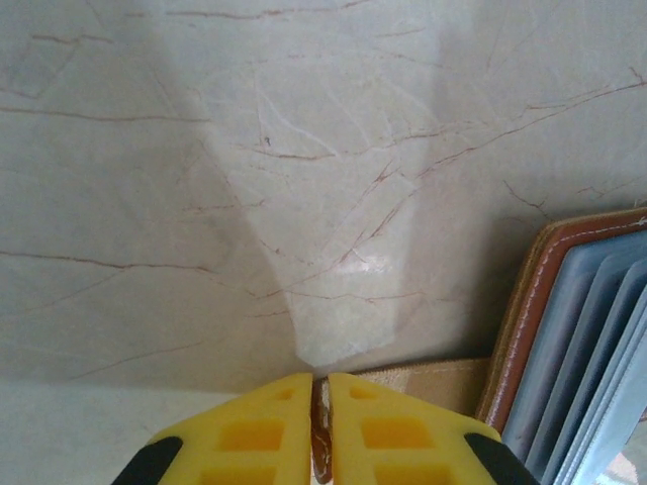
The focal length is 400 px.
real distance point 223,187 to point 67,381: 5 cm
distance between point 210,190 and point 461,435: 6 cm
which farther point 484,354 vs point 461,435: point 484,354
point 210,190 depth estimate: 7 cm
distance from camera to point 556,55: 9 cm
